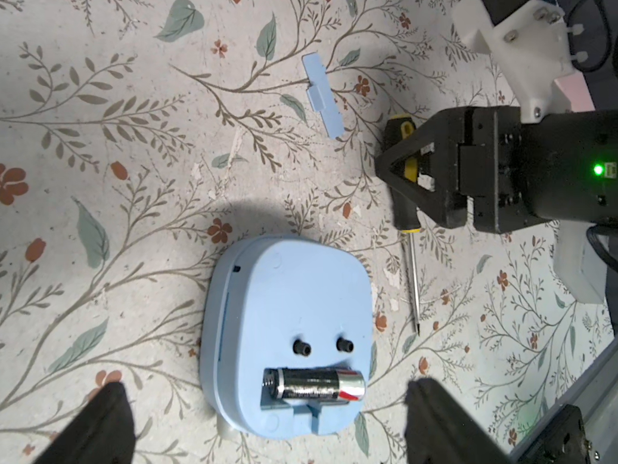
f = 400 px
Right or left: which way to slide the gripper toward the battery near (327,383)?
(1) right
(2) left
(1)
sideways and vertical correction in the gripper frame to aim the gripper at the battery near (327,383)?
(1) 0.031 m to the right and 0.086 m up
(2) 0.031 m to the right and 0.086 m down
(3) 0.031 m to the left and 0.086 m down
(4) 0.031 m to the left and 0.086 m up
(2)
